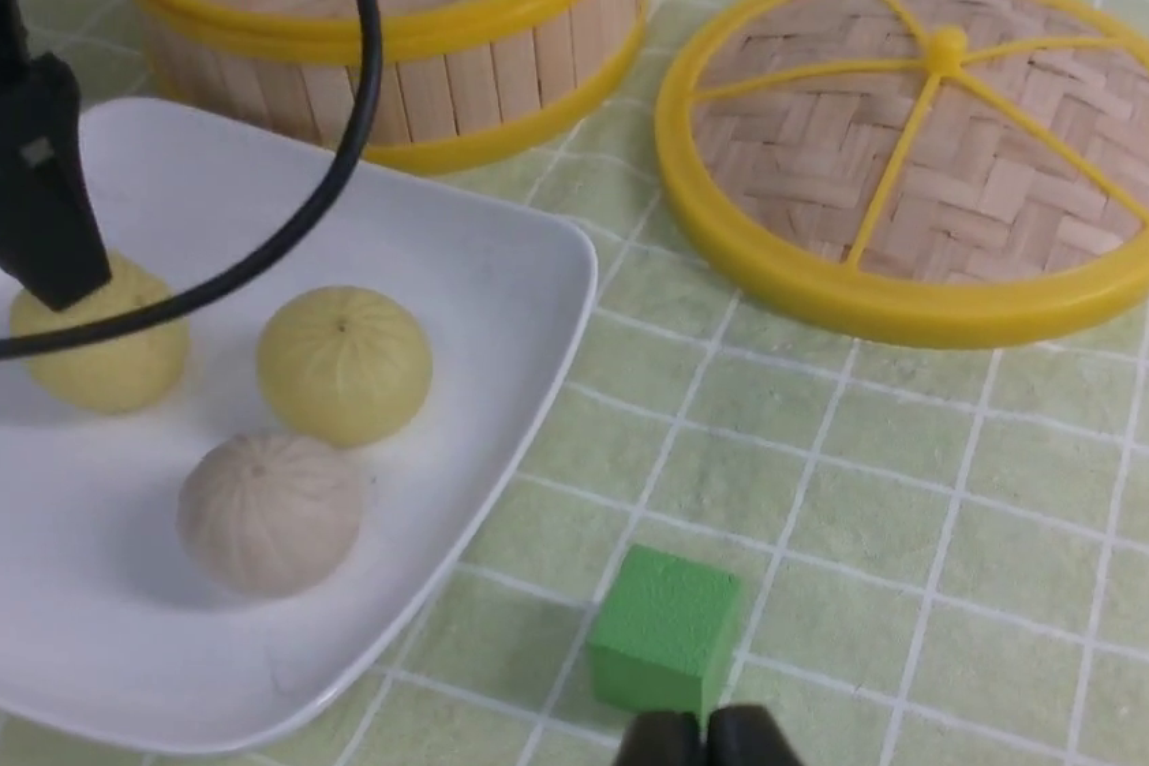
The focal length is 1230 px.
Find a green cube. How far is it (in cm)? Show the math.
Position in the image: (666, 620)
Edge pixels: (598, 617), (730, 657)
Size in pixels = √((730 − 598)² + (657 − 617)²) = 138 px
Real size ≈ 3.8 cm
Depth = focal length × real size / size in pixels = 1230 × 3.8 / 138 = 33.9 cm
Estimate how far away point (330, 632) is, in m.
0.371
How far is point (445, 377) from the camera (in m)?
0.436
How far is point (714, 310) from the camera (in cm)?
46.3
